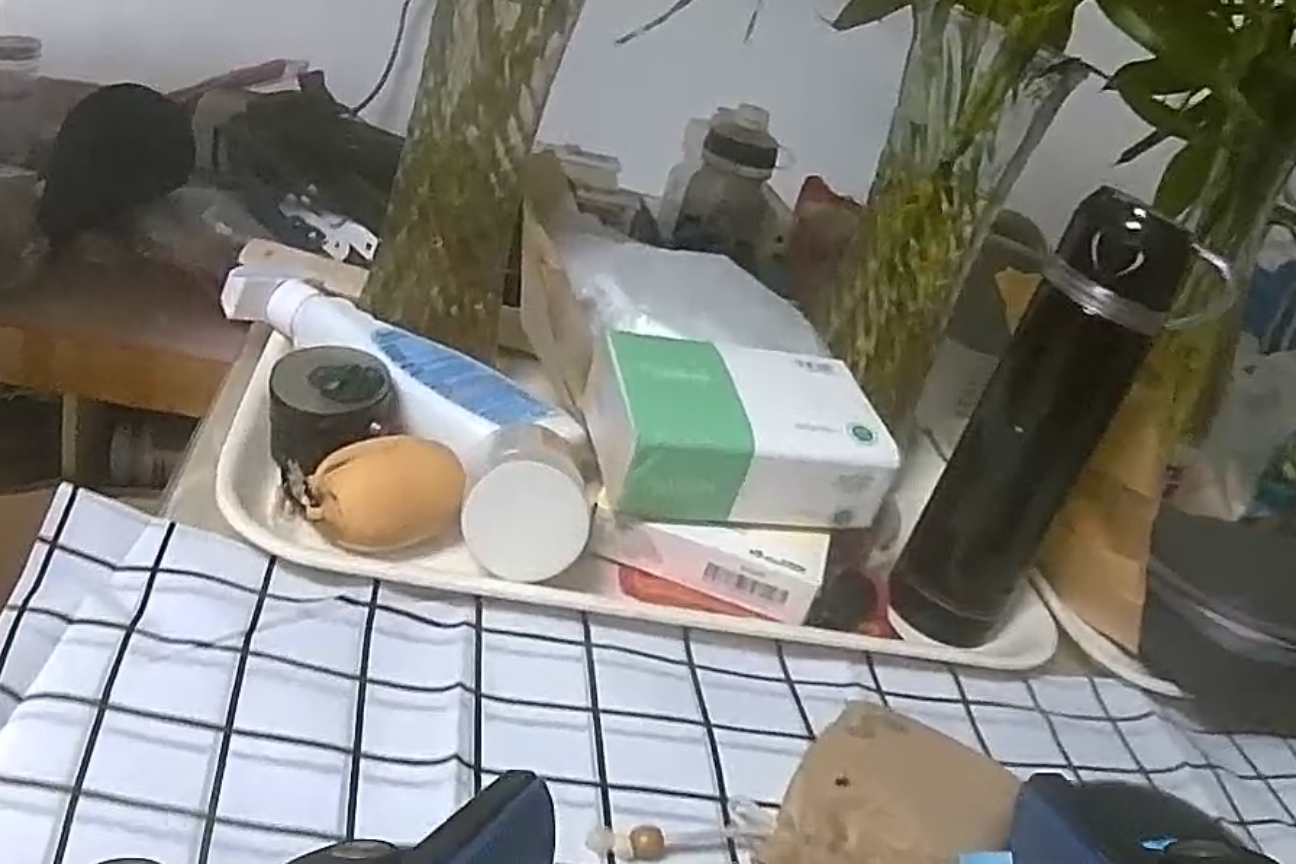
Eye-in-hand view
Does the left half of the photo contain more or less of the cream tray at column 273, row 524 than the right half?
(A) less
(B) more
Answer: (B)
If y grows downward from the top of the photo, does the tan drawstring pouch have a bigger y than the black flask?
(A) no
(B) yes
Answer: (B)
